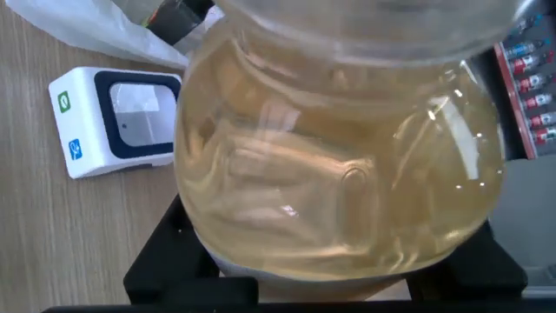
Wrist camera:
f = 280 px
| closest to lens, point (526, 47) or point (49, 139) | point (49, 139) |
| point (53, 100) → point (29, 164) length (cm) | 6.5 |
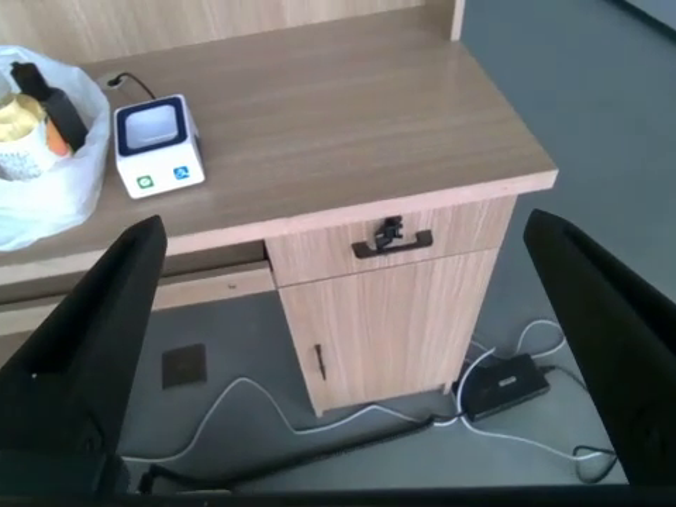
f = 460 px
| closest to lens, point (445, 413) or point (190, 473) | point (190, 473) |
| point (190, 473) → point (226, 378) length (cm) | 22.7 |
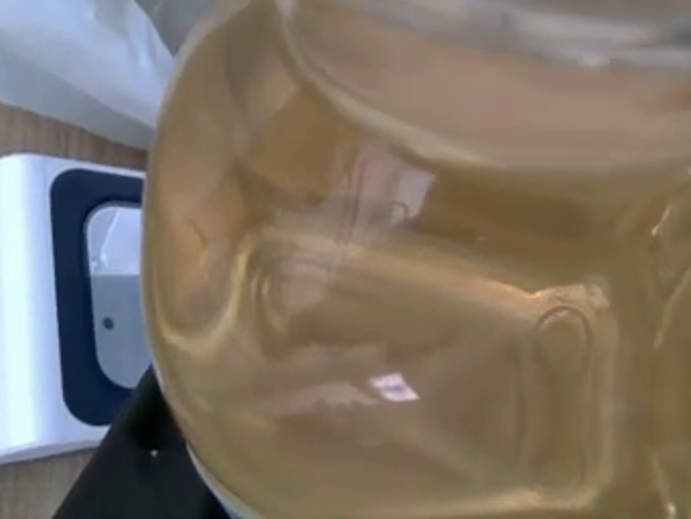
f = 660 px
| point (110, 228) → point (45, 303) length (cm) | 3.6 |
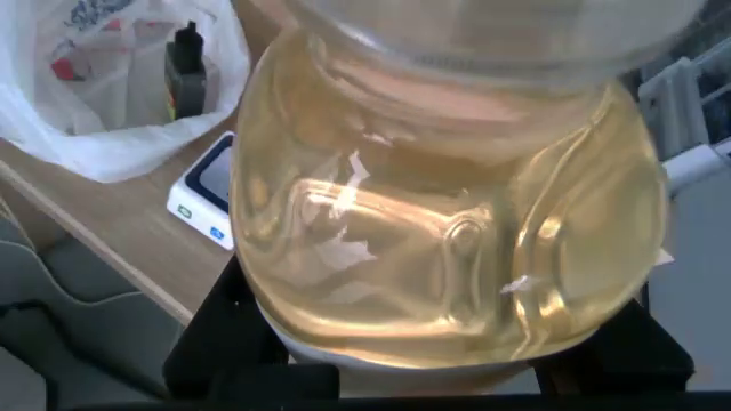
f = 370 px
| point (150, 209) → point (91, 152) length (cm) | 10.2 |
